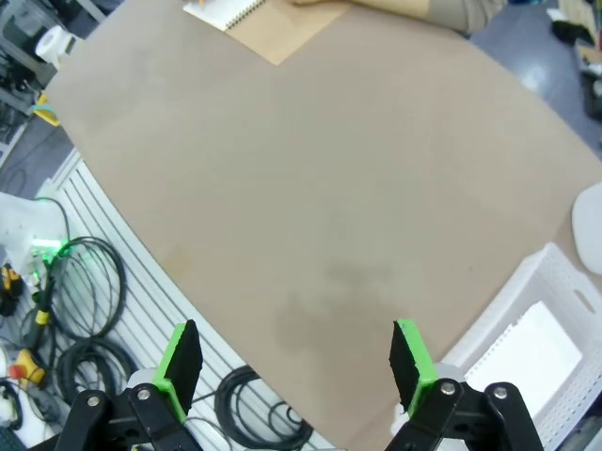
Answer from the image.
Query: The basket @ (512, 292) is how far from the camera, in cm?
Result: The basket @ (512, 292) appears at a camera distance of 34.6 cm.
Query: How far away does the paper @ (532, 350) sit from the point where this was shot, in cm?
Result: In this image, the depth of the paper @ (532, 350) is roughly 37.5 cm.
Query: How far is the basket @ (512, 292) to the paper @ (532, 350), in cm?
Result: distance from the basket @ (512, 292) to the paper @ (532, 350) is roughly 11.8 cm
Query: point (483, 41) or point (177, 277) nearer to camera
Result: Of point (177, 277) and point (483, 41), the one nearer the lens is point (177, 277).
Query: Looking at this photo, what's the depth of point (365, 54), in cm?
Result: Measured from the camera, point (365, 54) is 47.5 cm away.
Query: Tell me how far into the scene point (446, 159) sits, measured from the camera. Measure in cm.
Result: The distance from the camera to point (446, 159) is 43.4 cm.
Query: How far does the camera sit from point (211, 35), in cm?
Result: The estimated depth of point (211, 35) from the camera is 52.7 cm.
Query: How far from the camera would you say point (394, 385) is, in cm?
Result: Looking through the camera, point (394, 385) is about 40.3 cm away.
